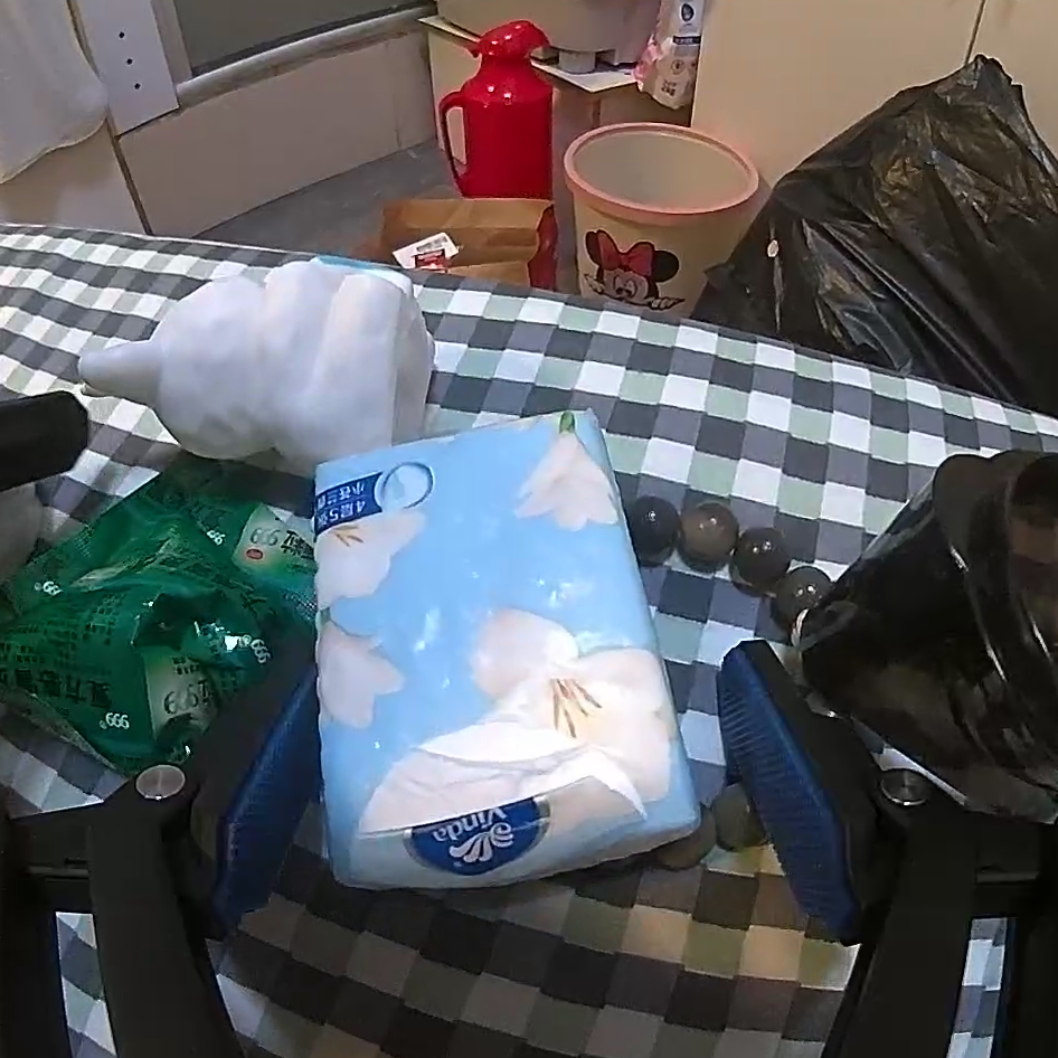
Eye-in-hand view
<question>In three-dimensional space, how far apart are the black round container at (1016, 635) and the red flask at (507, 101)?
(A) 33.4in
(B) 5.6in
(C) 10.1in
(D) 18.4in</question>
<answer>A</answer>
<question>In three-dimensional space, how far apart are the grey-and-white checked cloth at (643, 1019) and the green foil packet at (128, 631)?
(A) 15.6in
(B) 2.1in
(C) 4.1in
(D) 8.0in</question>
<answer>C</answer>
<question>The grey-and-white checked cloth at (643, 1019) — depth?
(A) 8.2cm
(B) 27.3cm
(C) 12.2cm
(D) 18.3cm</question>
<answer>A</answer>
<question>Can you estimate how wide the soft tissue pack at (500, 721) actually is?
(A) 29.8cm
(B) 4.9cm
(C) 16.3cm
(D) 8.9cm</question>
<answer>B</answer>
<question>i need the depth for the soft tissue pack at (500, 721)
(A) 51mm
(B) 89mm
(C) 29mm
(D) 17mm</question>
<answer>B</answer>
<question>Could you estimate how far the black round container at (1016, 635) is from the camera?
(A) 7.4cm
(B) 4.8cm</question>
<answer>A</answer>
